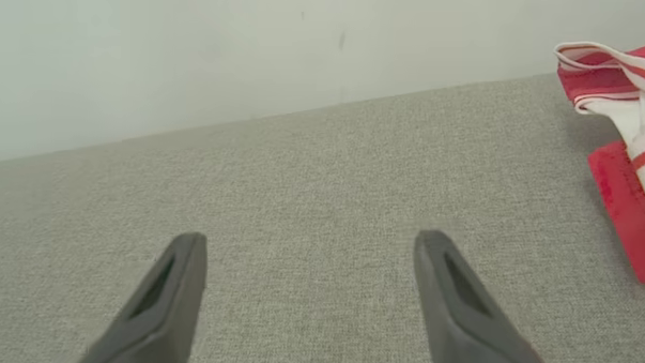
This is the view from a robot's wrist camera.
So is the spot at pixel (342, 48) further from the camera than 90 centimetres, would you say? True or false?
false
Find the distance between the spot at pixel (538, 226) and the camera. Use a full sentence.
From the lens, the spot at pixel (538, 226) is about 23.7 centimetres away.
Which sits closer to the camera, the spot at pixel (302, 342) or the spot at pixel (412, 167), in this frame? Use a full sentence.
Looking at the spot at pixel (302, 342) and the spot at pixel (412, 167), the camera sits closer to the spot at pixel (302, 342).
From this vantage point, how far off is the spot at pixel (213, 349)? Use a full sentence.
The spot at pixel (213, 349) sits 21.8 centimetres from the camera.
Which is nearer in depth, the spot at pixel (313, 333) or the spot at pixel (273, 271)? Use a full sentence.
Of the spot at pixel (313, 333) and the spot at pixel (273, 271), the camera is closer to the spot at pixel (313, 333).
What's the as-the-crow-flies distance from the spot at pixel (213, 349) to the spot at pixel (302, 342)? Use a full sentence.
The spot at pixel (213, 349) and the spot at pixel (302, 342) sit about 3.8 centimetres from each other.
